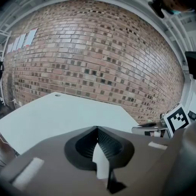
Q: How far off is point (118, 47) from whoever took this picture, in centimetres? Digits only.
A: 49.9
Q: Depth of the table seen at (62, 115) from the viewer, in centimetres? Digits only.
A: 27.3
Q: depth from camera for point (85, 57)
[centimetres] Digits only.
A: 50.6
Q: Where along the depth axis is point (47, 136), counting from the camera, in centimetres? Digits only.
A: 13.9
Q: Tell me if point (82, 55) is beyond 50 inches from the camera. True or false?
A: False.
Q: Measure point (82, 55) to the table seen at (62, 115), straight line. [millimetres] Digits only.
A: 573
